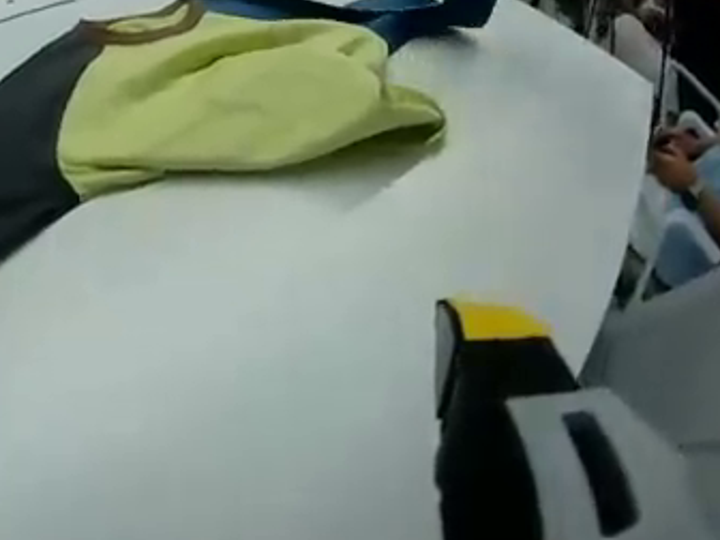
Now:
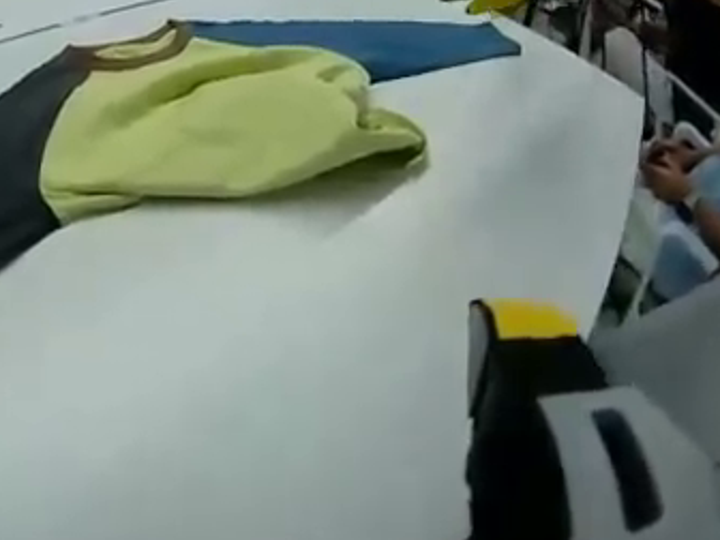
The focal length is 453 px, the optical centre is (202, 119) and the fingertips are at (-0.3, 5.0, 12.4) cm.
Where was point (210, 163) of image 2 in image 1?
[233, 135]
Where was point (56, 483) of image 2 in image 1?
[77, 468]
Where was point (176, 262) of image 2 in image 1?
[200, 237]
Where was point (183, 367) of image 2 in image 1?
[208, 345]
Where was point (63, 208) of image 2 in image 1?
[82, 184]
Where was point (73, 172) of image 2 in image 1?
[93, 146]
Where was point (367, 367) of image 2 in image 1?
[390, 345]
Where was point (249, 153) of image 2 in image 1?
[273, 125]
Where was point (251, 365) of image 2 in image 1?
[277, 342]
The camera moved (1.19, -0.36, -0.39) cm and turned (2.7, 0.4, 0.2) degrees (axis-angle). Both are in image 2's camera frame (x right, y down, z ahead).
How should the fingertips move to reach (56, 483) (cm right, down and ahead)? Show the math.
Match in image 1: (77, 468)
Lens distortion: too large to triangulate
Depth ≈ 14.5 cm
Right of the camera ≈ -6.5 cm
Down from the camera ≈ 16.2 cm
Offset = (right, down, depth) - fingertips = (-6.5, 16.2, 14.5) - (-0.3, 5.0, 12.4) = (-6.2, 11.2, 2.1) cm
Would closing now pinch that exact spot? no
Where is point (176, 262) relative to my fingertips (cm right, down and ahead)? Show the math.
Match in image 1: (200, 237)
Lens distortion: small
Corrected for the turn = (200, 237) rotated by (-2.7, -0.4, -0.2) degrees = (197, 260)
Disparity in x = 197 - 176 = 21 px
Pixels from centre = 197 - 202 = -5 px
Depth = (focal length × move right - pixels from centre × move ahead) / disparity = (453 × 1.19 - (-5) × (-0.39)) / 21 = (539.07 - 1.95) / 21 = 537.12 / 21 = 25.6 cm
Right of the camera ≈ -1.5 cm
Down from the camera ≈ 8.4 cm
Offset = (right, down, depth) - fingertips = (-1.5, 8.4, 25.6) - (-0.3, 5.0, 12.4) = (-1.2, 3.4, 13.2) cm
Would closing now pinch that exact spot? no
